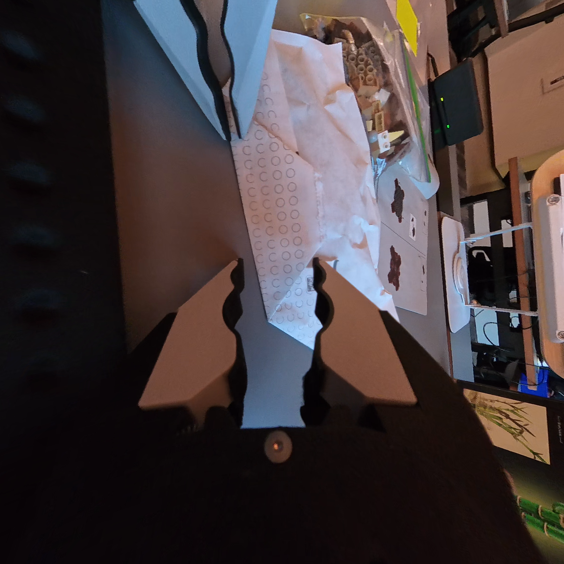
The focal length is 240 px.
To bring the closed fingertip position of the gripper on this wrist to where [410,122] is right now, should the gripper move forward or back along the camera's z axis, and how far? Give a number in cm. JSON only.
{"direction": "forward", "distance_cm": 8.2}

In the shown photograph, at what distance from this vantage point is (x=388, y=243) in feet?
0.98

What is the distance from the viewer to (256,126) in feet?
0.51

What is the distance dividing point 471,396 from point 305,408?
321 millimetres

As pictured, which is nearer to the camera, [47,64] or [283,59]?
[47,64]

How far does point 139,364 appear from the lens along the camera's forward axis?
0.237 feet

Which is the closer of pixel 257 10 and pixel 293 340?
pixel 257 10

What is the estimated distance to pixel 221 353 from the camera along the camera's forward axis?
0.08m

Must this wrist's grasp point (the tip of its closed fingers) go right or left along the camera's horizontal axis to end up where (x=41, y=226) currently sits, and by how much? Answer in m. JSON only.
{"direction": "left", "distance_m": 0.081}

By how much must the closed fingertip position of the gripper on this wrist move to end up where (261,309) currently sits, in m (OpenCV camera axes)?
(-0.013, 0.032, 0.012)

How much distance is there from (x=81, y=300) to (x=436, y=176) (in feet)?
1.54

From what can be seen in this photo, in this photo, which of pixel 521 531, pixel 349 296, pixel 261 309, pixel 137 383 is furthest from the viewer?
pixel 261 309

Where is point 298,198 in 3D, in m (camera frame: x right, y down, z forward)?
(0.011, -0.056, 0.159)

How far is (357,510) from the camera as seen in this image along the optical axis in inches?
1.64

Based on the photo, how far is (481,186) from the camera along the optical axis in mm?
4227

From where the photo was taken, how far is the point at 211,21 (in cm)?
15.1

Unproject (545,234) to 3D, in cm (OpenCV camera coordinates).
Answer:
(38.1, -6.8, 34.2)

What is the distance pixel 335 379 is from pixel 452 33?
340.0cm

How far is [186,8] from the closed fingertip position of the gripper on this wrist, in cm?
12.3

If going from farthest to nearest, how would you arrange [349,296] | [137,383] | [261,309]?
[261,309], [349,296], [137,383]

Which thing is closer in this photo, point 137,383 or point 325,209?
point 137,383

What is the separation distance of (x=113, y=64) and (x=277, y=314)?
16.0 centimetres

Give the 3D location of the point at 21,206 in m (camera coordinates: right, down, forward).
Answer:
(-0.086, -0.025, 0.078)

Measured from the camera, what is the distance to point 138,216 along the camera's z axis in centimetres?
11.9

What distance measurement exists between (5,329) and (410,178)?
434mm

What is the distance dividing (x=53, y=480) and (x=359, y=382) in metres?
0.07

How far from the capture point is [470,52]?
7.078 feet
